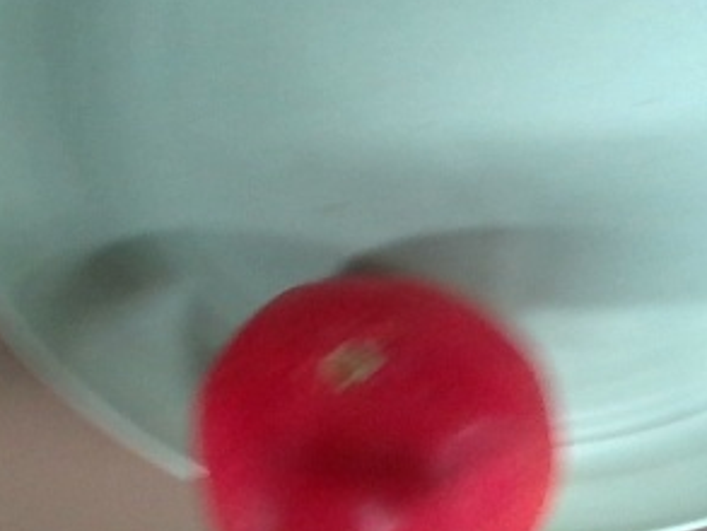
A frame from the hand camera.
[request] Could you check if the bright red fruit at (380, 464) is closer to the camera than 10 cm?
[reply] no
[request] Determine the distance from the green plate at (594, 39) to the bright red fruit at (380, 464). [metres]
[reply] approx. 0.090 m
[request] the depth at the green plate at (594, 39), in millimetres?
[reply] approx. 178 mm
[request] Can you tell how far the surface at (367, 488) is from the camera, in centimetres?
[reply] approx. 16.5 cm
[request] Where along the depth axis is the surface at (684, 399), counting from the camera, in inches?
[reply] approx. 9.0 in
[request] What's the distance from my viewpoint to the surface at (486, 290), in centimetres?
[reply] approx. 21.8 cm
